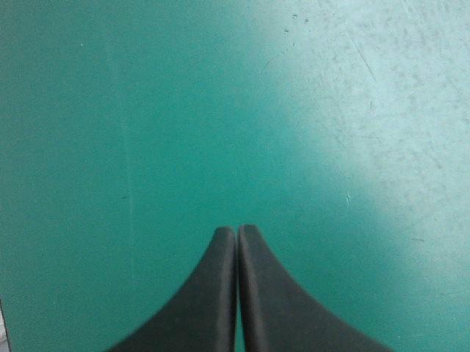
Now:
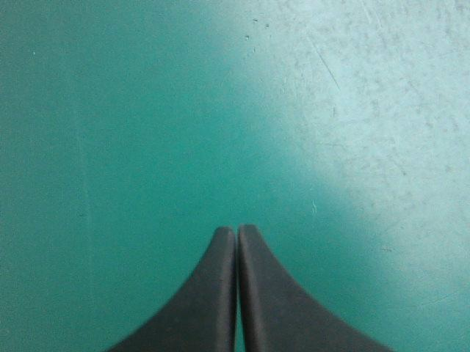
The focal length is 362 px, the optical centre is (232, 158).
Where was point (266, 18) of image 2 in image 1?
[305, 13]
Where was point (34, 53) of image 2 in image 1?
[84, 45]
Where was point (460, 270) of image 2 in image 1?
out of view
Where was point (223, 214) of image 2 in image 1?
[259, 201]
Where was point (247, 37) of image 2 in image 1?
[286, 31]
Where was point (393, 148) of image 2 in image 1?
[429, 142]
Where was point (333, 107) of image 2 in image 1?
[370, 101]
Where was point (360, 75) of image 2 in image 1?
[399, 69]
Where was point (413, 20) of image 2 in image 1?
[453, 17]
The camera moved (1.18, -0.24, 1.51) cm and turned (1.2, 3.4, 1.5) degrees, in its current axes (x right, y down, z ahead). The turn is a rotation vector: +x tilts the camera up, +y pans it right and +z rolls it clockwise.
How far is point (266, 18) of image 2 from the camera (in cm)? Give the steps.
Same point in image 1: (305, 13)
Lens distortion: small
Corrected for the turn = (305, 13) rotated by (-1.2, -3.4, -1.5) degrees = (279, 22)
Disparity in x = 279 - 266 = 13 px
Pixels from centre = 279 - 232 = 47 px
Depth = (focal length * move right - pixels from centre * move ahead) / disparity = (362 * 1.18 - 47 * 1.51) / 13 = (427.16 - 70.97) / 13 = 356.19 / 13 = 27.4 cm
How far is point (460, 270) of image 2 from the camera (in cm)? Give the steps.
Same point in image 1: out of view, so can't triangulate
Estimated depth ~ 22.5 cm
